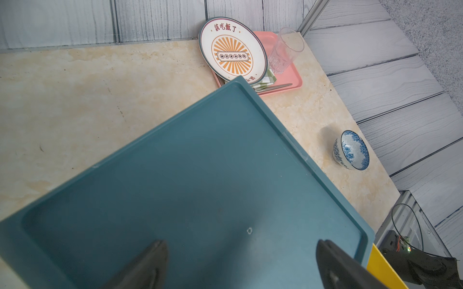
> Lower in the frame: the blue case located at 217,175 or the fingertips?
the fingertips
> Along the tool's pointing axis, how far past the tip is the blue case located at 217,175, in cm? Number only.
3.9
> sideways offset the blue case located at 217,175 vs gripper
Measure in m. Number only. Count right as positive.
-0.014
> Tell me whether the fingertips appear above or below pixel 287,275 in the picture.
above
